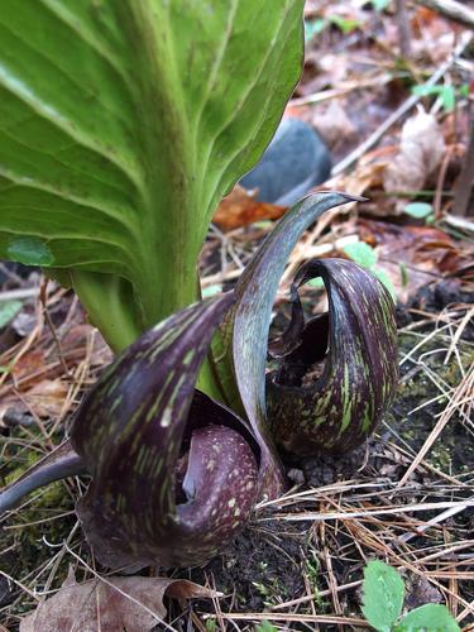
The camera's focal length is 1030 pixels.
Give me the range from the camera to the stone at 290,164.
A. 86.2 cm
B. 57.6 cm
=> A. 86.2 cm
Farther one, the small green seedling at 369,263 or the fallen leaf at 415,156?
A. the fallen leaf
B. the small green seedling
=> A. the fallen leaf
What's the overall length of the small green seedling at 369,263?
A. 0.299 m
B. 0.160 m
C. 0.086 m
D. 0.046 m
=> D. 0.046 m
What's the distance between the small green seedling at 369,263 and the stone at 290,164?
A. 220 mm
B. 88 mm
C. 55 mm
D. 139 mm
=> A. 220 mm
